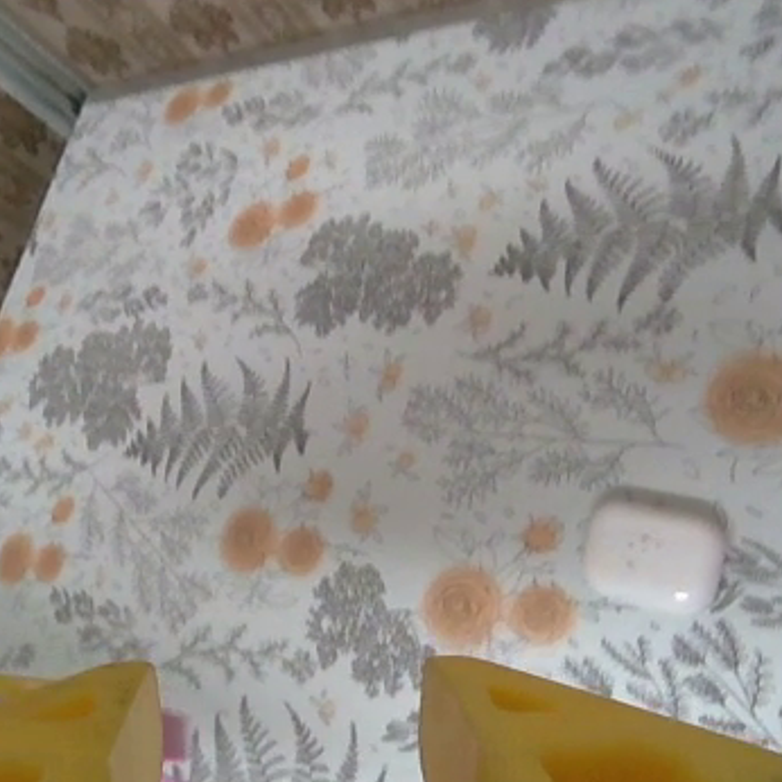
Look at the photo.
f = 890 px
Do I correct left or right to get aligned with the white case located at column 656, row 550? right
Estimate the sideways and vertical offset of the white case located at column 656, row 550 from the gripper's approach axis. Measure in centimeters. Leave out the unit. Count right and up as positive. (16.7, -16.7)
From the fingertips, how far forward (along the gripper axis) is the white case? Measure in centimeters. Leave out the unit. 24.5
